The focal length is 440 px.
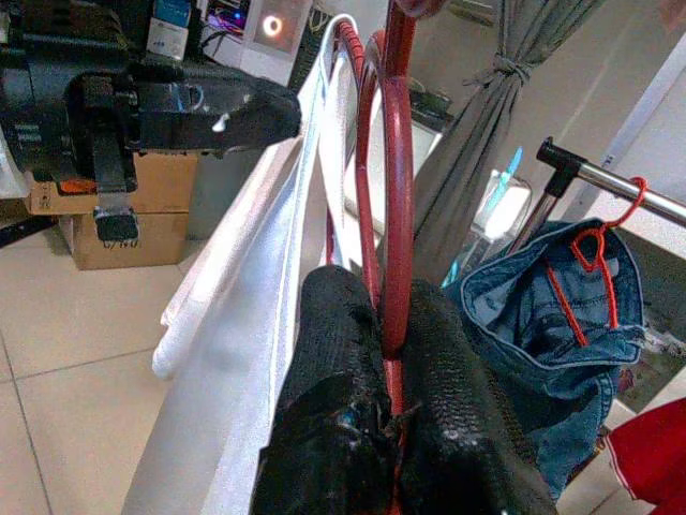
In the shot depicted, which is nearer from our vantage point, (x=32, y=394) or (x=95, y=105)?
(x=95, y=105)

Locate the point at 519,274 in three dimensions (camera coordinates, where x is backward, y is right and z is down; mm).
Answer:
(-579, 231, 27)

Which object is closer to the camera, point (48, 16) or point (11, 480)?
point (48, 16)

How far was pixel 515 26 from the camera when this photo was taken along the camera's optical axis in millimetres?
1126

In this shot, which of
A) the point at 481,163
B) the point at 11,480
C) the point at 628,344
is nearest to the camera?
the point at 628,344

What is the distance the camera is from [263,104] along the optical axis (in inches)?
6.76

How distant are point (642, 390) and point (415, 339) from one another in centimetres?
105.8

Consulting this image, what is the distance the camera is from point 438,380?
63 mm

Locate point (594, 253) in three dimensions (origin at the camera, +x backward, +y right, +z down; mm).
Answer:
(-540, 310, -1)

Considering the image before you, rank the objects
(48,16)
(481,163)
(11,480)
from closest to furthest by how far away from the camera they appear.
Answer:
1. (48,16)
2. (11,480)
3. (481,163)

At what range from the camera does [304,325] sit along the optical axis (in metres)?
0.075

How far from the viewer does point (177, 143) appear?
0.164 meters

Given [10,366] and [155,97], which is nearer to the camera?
[155,97]

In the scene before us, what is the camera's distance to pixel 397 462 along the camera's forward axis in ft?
0.199

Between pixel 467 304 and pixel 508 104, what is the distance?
2.742 feet

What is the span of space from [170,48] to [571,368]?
1306 mm

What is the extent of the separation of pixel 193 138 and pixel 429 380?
0.139 m

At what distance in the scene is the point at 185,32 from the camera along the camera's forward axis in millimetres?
1247

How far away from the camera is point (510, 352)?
454 mm

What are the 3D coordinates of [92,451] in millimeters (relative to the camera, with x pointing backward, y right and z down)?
(-890, -528, 408)

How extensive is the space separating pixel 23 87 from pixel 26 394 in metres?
1.053

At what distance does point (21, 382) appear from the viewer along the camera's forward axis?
94.7 centimetres

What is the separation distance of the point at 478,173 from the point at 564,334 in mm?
815
